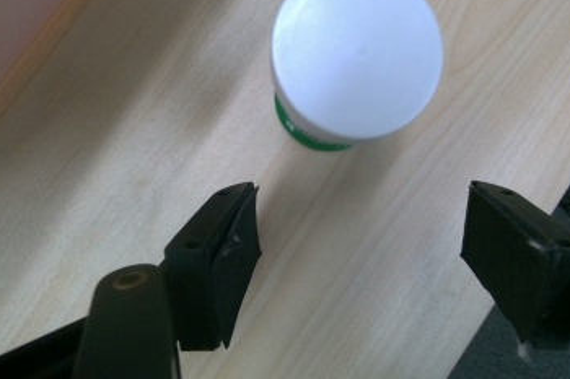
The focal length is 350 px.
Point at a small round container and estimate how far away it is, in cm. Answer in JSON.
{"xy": [357, 36], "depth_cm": 7.7}
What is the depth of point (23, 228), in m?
0.119
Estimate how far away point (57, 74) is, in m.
0.119
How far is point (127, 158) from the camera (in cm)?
12.4
